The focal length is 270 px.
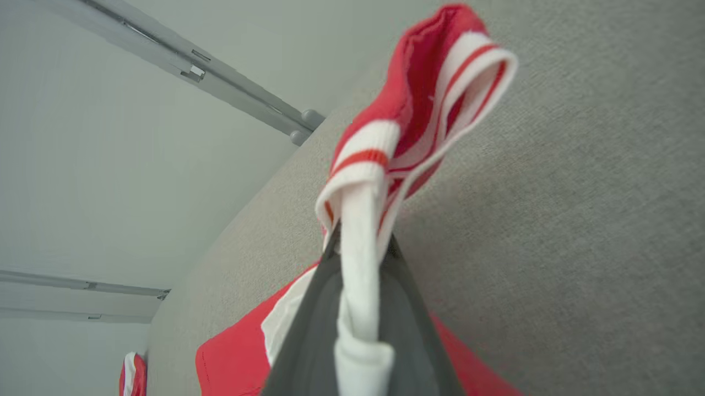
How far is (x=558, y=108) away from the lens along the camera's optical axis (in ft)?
0.439

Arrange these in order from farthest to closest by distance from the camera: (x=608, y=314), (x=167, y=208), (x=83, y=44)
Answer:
(x=167, y=208) → (x=83, y=44) → (x=608, y=314)

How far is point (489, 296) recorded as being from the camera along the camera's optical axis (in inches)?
5.15

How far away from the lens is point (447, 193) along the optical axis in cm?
15.7

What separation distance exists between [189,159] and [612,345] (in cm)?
80.1

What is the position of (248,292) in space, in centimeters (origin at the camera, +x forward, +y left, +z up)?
(26.5, 10.3, -9.5)

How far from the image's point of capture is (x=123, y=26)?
17.80 inches

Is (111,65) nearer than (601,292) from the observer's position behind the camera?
No

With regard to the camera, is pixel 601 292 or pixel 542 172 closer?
pixel 601 292

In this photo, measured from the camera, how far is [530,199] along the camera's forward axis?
5.15 inches

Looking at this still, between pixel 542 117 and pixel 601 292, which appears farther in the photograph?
pixel 542 117

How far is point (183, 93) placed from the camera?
1.857 ft

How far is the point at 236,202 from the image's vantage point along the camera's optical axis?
2.800 ft

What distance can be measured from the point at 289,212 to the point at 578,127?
217 mm

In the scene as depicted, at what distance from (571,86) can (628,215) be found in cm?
6.8

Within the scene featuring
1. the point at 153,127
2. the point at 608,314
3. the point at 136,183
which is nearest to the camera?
the point at 608,314

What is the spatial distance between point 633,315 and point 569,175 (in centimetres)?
6.1

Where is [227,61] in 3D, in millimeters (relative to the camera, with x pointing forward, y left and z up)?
(557, 260, 279)

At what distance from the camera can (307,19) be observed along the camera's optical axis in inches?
21.17

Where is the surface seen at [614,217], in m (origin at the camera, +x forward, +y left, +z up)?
(0.110, -0.108, -0.009)

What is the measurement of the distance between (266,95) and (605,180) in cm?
65.0

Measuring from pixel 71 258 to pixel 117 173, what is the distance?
1.476 ft

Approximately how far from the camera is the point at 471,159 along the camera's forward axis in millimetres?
154
